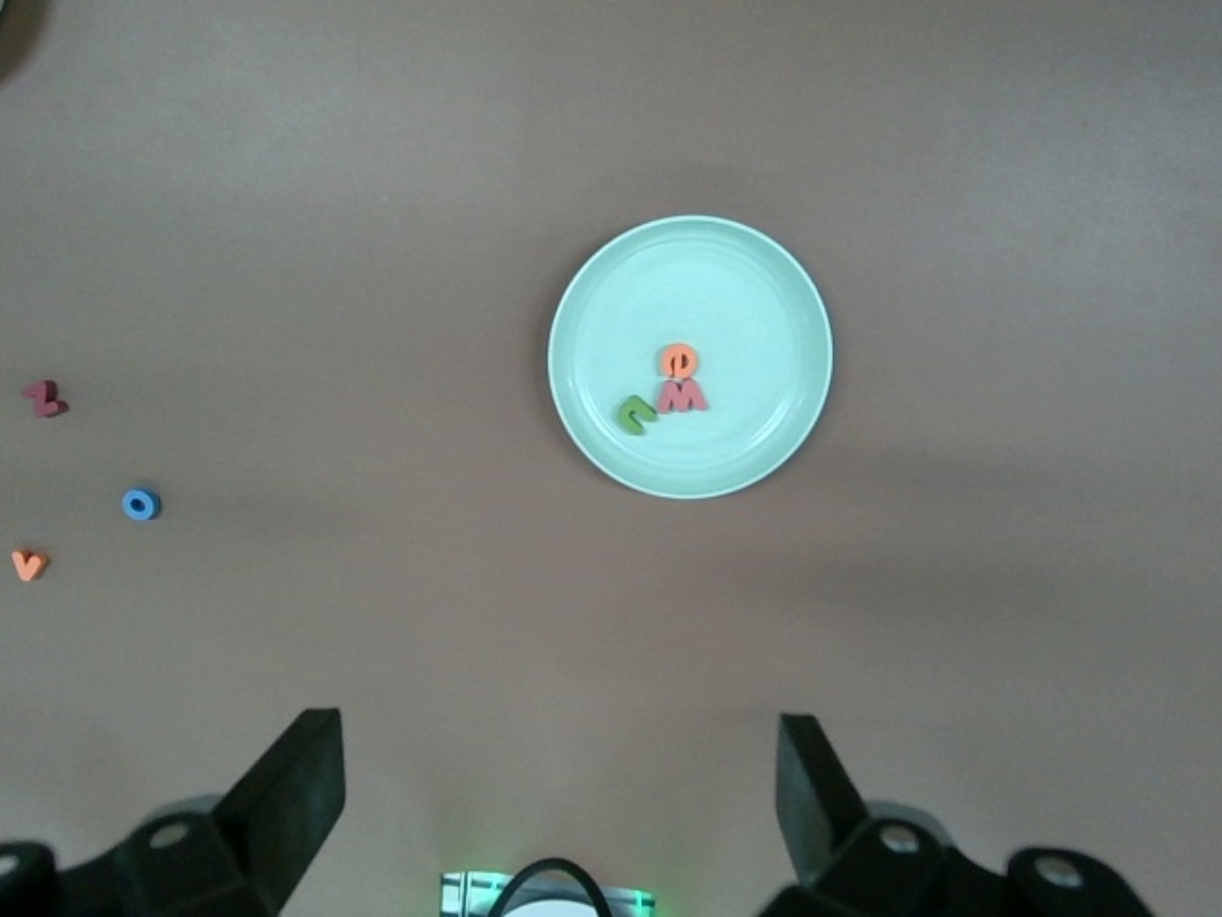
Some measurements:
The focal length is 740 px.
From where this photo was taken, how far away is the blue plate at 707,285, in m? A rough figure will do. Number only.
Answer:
0.52
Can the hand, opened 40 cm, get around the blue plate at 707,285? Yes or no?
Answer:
Yes
